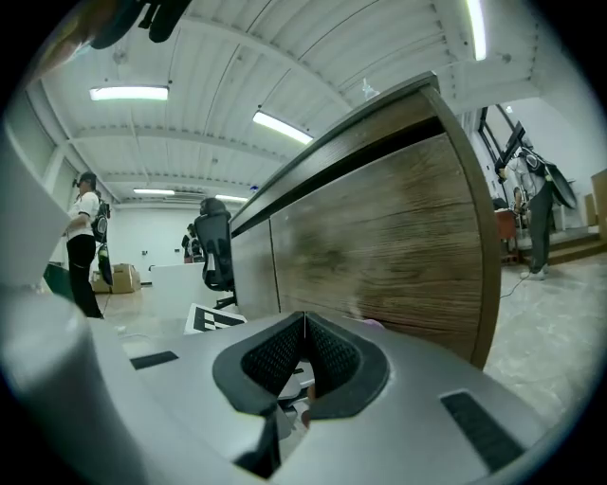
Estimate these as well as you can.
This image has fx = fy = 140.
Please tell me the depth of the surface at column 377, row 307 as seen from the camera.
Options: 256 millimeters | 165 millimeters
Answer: 165 millimeters
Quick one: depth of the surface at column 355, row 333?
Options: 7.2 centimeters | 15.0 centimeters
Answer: 7.2 centimeters
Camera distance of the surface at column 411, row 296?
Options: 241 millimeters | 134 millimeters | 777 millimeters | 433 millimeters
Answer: 134 millimeters
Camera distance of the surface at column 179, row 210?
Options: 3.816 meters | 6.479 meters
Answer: 3.816 meters
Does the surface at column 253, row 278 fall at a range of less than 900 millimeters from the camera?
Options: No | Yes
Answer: Yes
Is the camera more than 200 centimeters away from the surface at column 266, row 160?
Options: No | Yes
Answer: Yes
